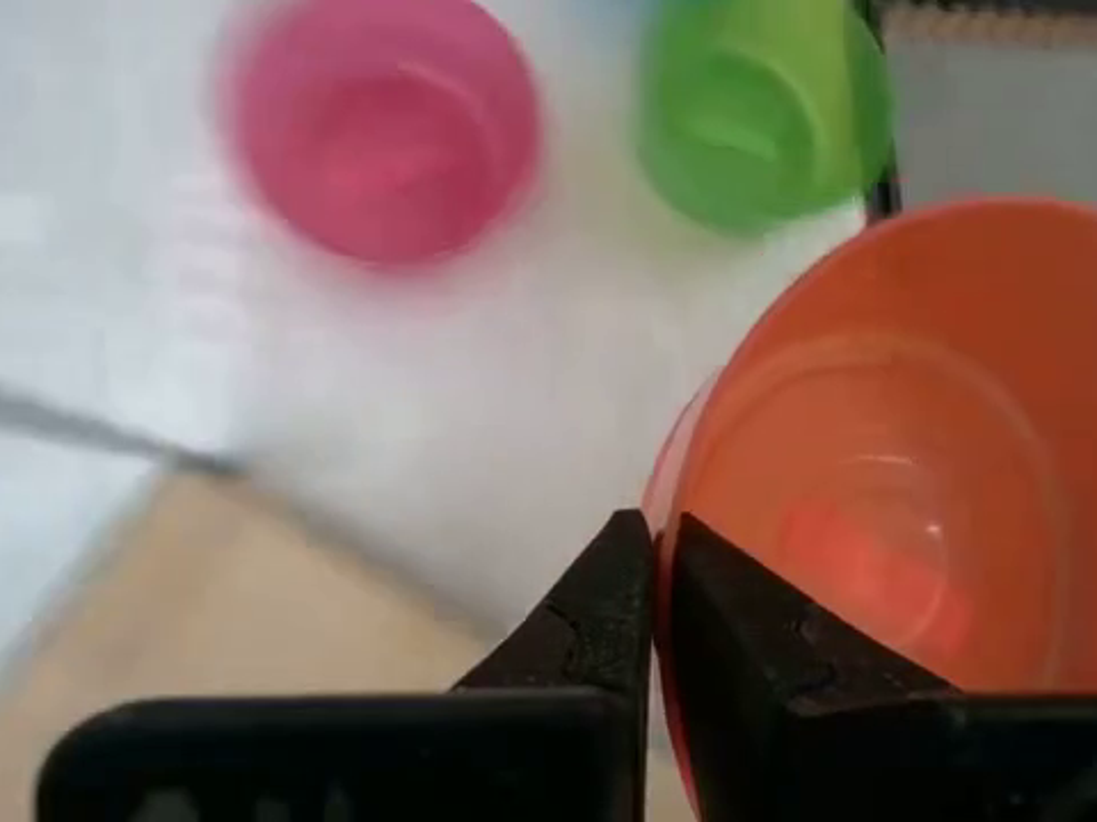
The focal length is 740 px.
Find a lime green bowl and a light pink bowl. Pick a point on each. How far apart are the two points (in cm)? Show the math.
Lime green bowl: at (766, 83), depth ≈ 36.1 cm
Light pink bowl: at (385, 110), depth ≈ 32.0 cm
Gap across the image ≈ 17.9 cm
Depth gap = 36.1 - 32.0 = 4.1 cm
Total distance = sqrt(gap across the image^2 + depth gap^2) = sqrt(17.9^2 + 4.1^2) = 18.4 cm
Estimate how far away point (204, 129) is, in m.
0.305
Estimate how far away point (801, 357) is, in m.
0.140
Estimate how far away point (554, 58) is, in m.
0.345
